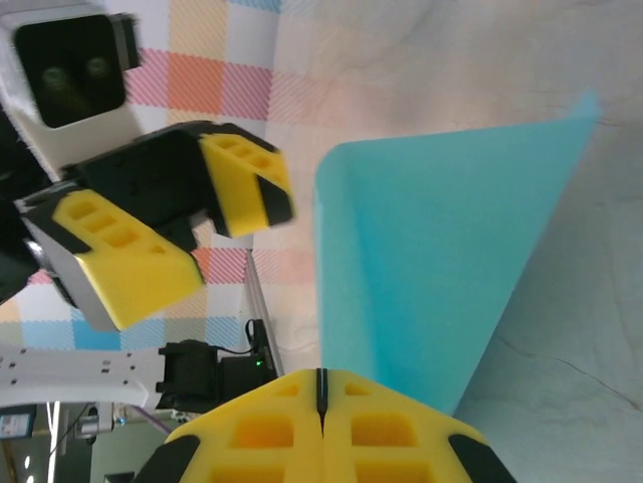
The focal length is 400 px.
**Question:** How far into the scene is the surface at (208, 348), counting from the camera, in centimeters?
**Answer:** 53.5 centimeters

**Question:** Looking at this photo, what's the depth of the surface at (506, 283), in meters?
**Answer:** 0.146 meters

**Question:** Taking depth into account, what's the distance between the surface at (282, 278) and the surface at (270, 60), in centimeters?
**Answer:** 39.7 centimeters

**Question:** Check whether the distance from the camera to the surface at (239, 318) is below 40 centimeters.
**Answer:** No

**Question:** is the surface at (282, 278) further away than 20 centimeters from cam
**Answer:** Yes

